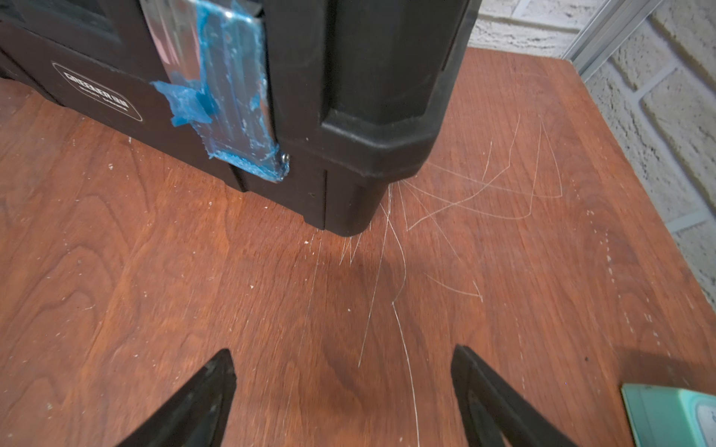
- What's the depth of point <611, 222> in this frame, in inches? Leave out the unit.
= 9.2
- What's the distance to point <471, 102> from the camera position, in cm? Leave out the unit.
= 29.1
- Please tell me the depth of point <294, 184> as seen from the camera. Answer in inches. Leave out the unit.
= 6.0
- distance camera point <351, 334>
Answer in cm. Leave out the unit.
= 16.5
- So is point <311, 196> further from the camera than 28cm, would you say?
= no
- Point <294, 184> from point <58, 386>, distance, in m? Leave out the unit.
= 0.167
